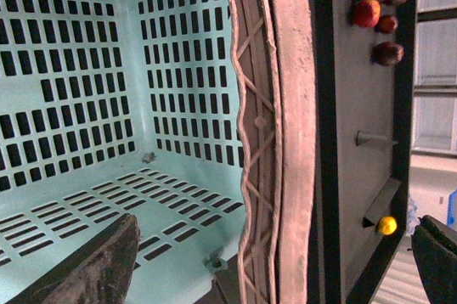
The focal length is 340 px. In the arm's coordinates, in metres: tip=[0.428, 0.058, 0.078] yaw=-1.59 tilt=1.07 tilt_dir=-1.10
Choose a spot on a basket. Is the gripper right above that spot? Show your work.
Basket: at (57, 73)
Where the gripper would land: (272, 224)
Error right in the image: about 0.107 m (measured in the arm's xy plane; from this camera angle, the point appears left of the landing spot)
Error up in the image: about 0.072 m
Image right, in the arm's axes = (cos(yaw), sin(yaw)) = (cos(-1.59), sin(-1.59)) = (-0.019, -1.000)
Image up, in the arm's axes = (-sin(yaw), cos(yaw)) = (1.000, -0.019)
Move = error right * image right + error up * image up = 0.107 * (-0.019, -1.000) + 0.072 * (1.000, -0.019) = (0.070, -0.108) m
Goal = tip + move = (0.428, 0.058) + (0.070, -0.108) = (0.498, -0.050) m
Length of the move = sqrt(0.070^2 + (-0.108)^2) = 0.129 m
Lined up (within 0.02 m)? 0.129 >= 0.02, so no
